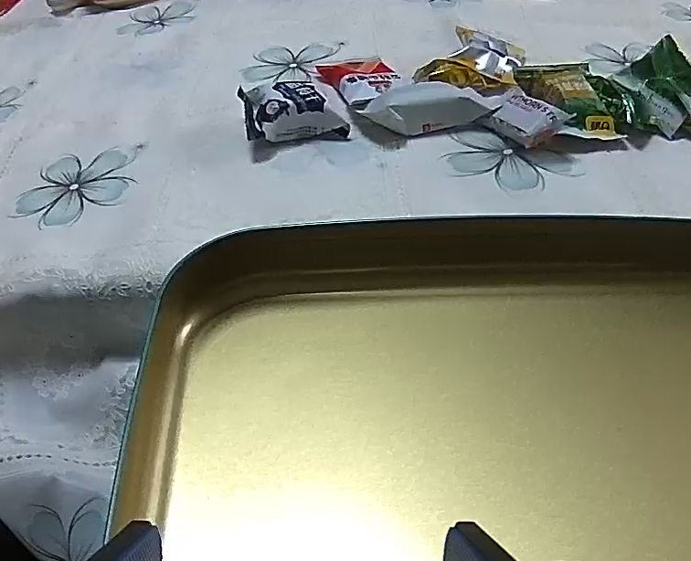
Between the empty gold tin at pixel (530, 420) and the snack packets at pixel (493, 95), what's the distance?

Straight line: 25.2 centimetres.

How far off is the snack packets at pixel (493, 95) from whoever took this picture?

It's about 42.2 centimetres away.

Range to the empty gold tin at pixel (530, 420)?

That's 23.8 centimetres.

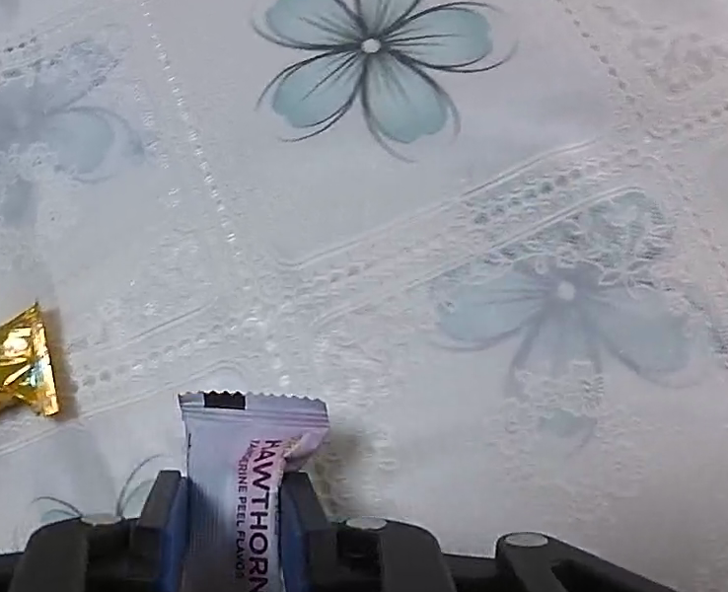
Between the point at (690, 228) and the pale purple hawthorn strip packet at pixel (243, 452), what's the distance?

Straight line: 13.9 centimetres.

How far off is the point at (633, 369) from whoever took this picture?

It's about 18.8 centimetres away.

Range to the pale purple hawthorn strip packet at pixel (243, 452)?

That's 13.9 centimetres.

